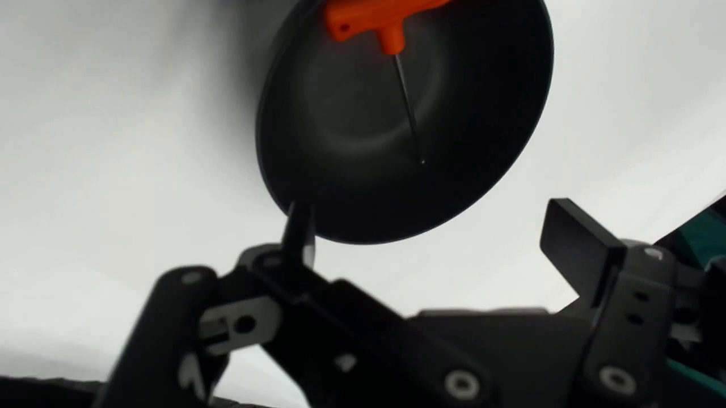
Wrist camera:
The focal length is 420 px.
From the lens, the spot at pixel [484, 334] is about 8.8 centimetres away.
From the lens, the spot at pixel [467, 186] is about 29.1 centimetres away.
Looking at the spot at pixel [566, 139] and the spot at pixel [102, 195], the camera sits closer to the spot at pixel [102, 195].
The spot at pixel [628, 307] sits 8.7 centimetres from the camera.
